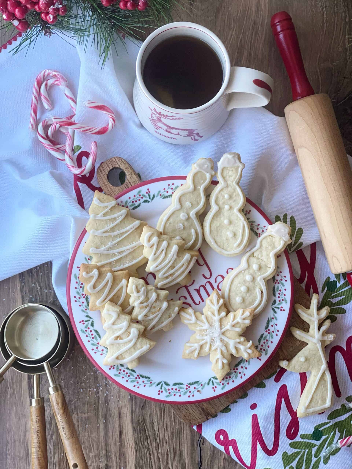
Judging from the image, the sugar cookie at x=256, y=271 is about 92 mm long.
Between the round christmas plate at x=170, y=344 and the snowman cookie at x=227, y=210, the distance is 136 mm.
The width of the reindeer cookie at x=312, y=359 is 44 mm.
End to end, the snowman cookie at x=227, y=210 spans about 94 mm.
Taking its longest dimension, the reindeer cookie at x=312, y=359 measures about 110 mm.
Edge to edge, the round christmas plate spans 206 mm.
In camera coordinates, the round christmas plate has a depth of 535 mm.
